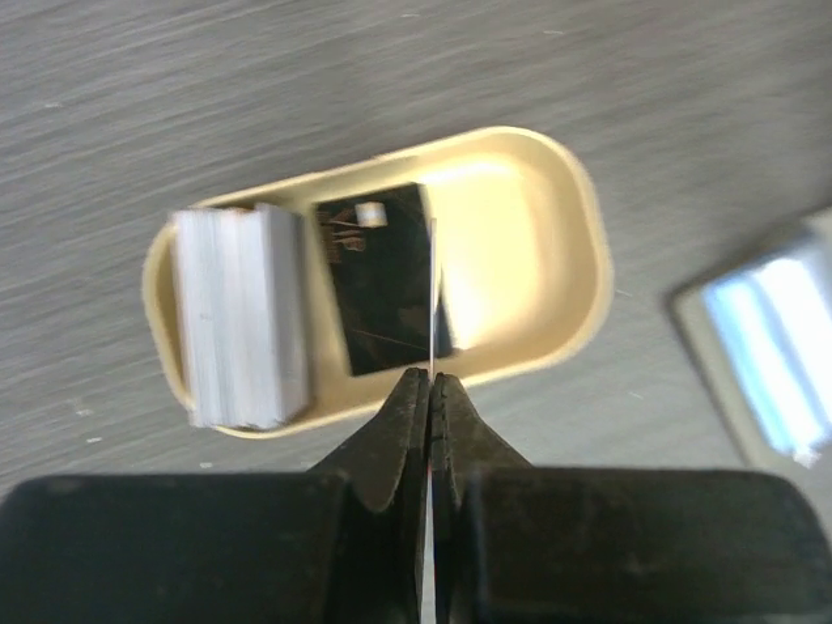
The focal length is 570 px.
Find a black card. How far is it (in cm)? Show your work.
Location: (373, 225)
Edge pixels: (335, 290), (429, 270)
Size in the image = sqrt((429 - 335)^2 + (290 - 270)^2) = 96 px
Real size: about 4.7 cm
Distance from the camera = focal length * real size / size in the image = 570 * 4.7 / 96 = 27.9 cm
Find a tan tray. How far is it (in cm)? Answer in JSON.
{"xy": [523, 257], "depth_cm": 27.8}
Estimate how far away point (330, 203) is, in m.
0.268
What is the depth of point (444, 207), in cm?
27.2
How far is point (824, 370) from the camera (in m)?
0.272
